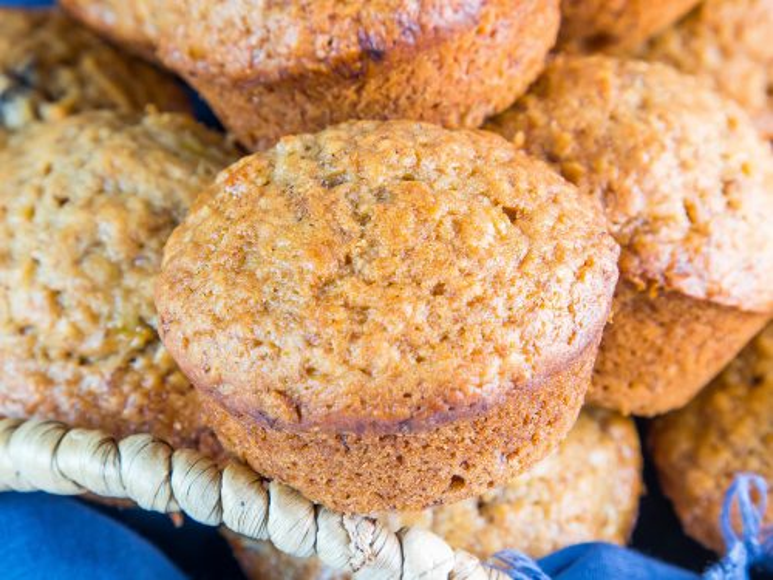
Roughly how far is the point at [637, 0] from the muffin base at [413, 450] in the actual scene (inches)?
4.5 in
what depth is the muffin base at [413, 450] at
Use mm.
190 mm
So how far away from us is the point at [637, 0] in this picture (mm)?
253 mm
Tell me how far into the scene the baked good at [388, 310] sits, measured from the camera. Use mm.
184 mm
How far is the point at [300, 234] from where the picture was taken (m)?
0.192 m
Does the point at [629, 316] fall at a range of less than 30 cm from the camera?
yes
